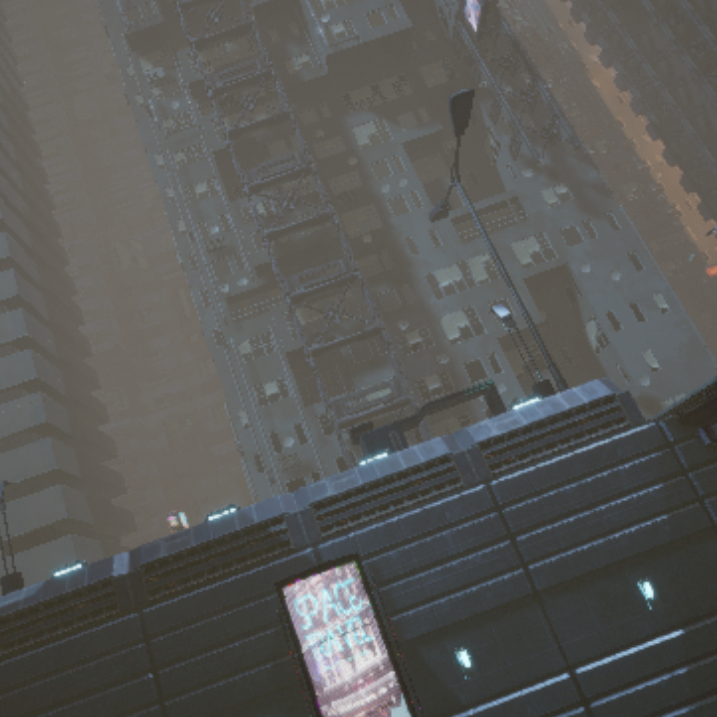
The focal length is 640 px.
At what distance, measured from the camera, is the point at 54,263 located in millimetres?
49686

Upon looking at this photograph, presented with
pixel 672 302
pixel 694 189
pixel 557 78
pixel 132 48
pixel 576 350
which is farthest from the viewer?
pixel 557 78

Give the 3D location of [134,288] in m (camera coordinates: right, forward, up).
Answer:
(-27.10, 75.18, 8.12)

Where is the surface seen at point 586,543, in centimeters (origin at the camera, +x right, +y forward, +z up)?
(717, 2035, -592)

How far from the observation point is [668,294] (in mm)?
39087

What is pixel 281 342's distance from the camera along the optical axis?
38.2 metres

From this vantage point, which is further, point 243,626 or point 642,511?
point 642,511

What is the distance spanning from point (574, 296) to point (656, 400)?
26.1 ft

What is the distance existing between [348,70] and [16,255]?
25.6 m

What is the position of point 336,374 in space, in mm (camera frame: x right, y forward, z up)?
(-1456, 39124, -1107)

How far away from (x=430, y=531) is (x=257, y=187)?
2616 centimetres

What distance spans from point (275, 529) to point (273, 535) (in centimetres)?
26

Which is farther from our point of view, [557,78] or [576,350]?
[557,78]

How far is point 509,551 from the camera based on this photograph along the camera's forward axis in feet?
65.8

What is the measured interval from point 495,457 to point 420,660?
6.91 metres

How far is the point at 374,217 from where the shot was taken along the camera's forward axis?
41436 mm

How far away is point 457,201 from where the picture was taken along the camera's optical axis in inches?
1717

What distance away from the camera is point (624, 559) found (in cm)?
1999

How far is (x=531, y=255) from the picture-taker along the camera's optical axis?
40.3 meters

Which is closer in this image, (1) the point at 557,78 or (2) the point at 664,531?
(2) the point at 664,531

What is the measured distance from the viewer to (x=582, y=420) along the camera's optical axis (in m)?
22.2

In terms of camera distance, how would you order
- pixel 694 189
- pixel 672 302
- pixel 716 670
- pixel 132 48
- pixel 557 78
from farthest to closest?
pixel 557 78, pixel 694 189, pixel 132 48, pixel 672 302, pixel 716 670

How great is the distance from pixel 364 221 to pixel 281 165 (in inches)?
251
